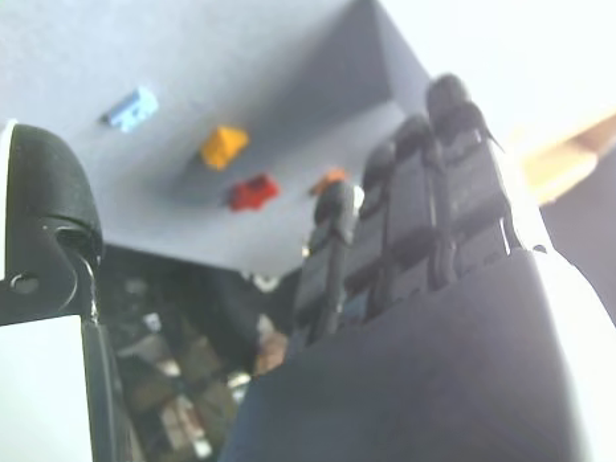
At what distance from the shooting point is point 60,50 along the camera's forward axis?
0.263 metres

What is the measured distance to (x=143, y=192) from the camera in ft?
1.414

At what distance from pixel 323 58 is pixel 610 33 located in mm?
205

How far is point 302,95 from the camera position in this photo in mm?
403

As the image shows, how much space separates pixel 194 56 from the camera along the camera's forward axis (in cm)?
30.9

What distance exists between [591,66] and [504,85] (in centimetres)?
5.2

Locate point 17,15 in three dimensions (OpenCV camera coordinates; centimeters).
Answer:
(-14.9, -11.1, 23.5)

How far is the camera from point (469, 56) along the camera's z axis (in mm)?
282

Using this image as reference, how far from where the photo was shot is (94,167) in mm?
368

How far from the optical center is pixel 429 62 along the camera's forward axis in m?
0.289

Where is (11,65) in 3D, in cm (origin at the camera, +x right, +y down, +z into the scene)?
(-16.8, -9.4, 25.9)

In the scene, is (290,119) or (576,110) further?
(290,119)

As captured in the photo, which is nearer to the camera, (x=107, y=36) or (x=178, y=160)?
(x=107, y=36)

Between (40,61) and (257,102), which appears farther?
(257,102)

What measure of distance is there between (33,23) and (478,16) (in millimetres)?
264

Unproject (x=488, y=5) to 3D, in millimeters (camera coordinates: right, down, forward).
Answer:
(119, -149, 288)

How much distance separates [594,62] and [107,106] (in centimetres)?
31.9

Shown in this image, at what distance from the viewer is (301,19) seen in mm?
321

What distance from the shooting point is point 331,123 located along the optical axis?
46.9 cm

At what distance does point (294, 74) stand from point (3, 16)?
0.202m

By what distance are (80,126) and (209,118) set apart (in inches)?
3.86
